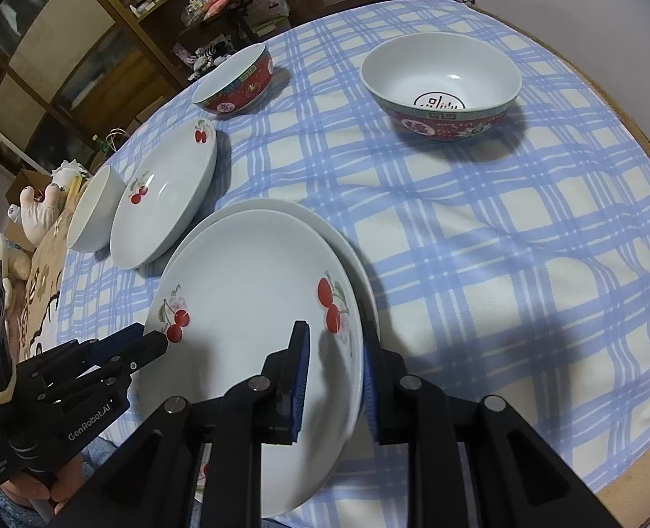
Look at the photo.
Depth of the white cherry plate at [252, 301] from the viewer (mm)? 172
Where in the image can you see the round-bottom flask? Round-bottom flask not found
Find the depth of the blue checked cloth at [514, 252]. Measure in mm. 124
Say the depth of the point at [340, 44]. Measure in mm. 271
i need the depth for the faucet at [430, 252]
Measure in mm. Not in this picture
